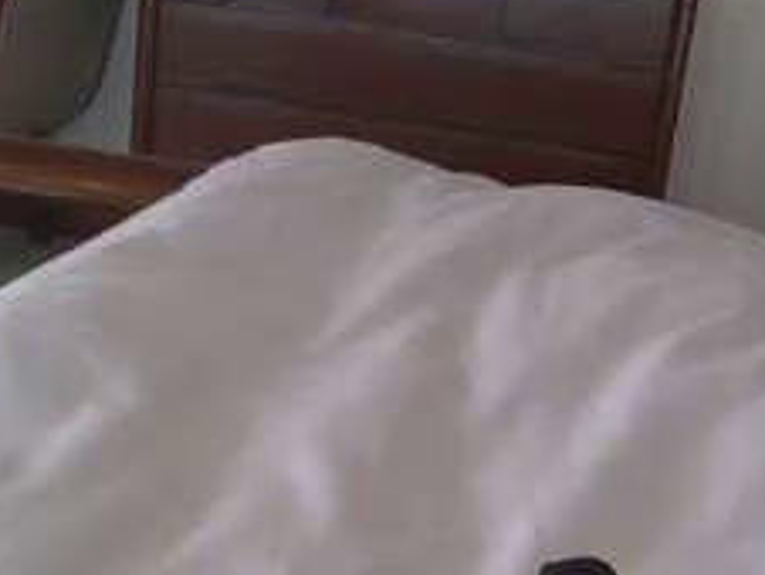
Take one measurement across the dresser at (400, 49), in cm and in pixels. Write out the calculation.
True size ≈ 114.4 cm
Edges: (140, 22), (682, 80)
Size in pixels = sqrt((682 - 140)^2 + (80 - 22)^2) = 545 px
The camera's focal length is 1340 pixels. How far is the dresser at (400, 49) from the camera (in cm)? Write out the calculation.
Depth = focal length * true size / size in pixels = 1340 * 114.4 / 545 = 281.3 cm
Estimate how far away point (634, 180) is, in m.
2.893
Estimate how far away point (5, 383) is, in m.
0.581
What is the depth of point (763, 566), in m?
0.547
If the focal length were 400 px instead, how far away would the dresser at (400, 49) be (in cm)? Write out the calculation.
Depth = focal length * true size / size in pixels = 400 * 114.4 / 545 = 84.0 cm
